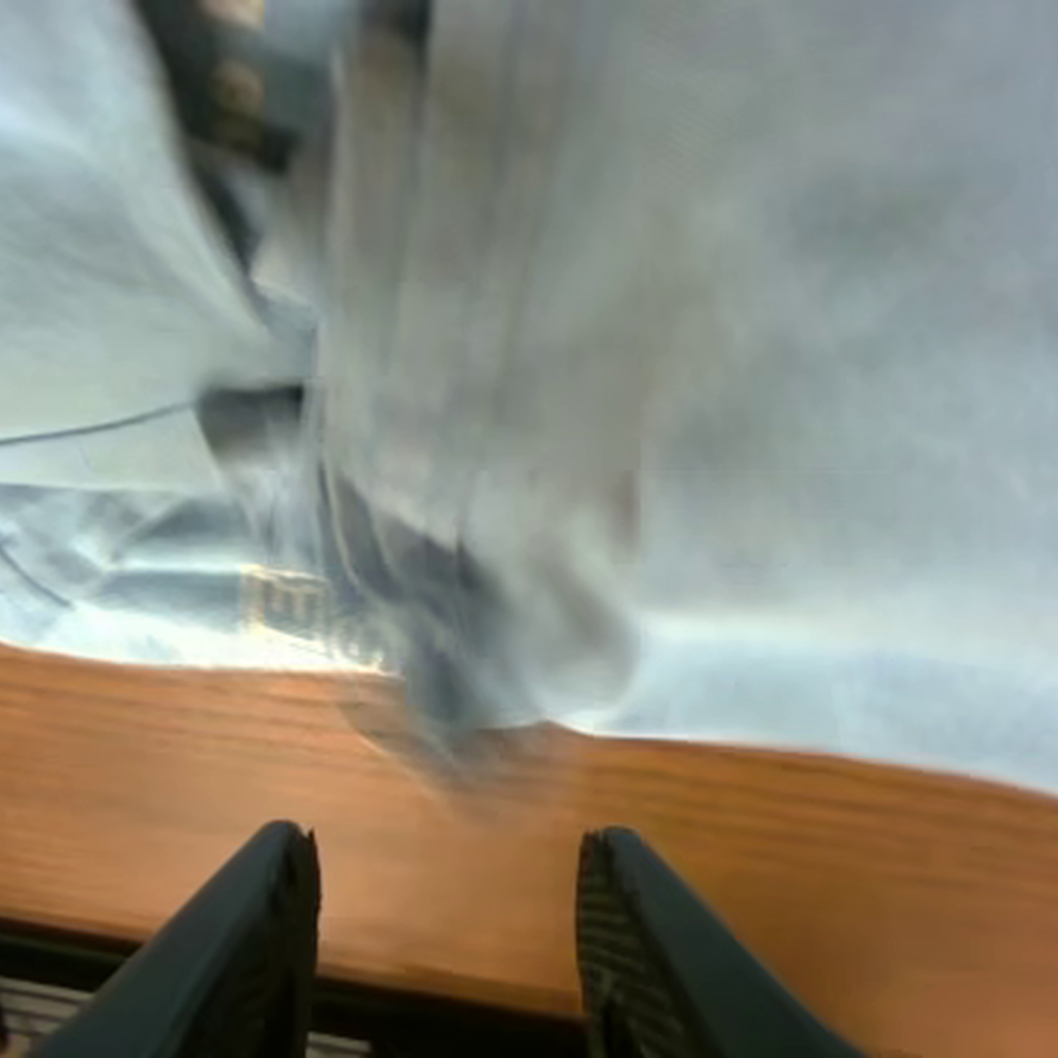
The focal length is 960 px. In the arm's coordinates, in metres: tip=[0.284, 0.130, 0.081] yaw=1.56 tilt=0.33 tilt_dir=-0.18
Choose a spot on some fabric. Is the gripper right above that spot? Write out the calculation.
Fabric: at (853, 430)
Spot straight below the gripper: (479, 374)
Offset right in the picture ≈ 0.057 m
Offset up in the picture ≈ 0.004 m
Picture right, in the arm's axes = (cos(yaw), sin(yaw)) = (cos(1.56), sin(1.56)) = (0.011, 1.000)
Picture up, in the arm's axes = (-sin(yaw), cos(yaw)) = (-1.000, 0.011)
Move = offset right × picture right + offset up × picture up = 0.057 × (0.011, 1.000) + 0.004 × (-1.000, 0.011) = (-0.003, 0.057) m
Goal = tip + move = (0.284, 0.130) + (-0.003, 0.057) = (0.281, 0.187) m
Distance to move = √((-0.003)² + 0.057²) = 0.057 m
Lined up (within 0.02 m)? 0.057 ≥ 0.02, so no
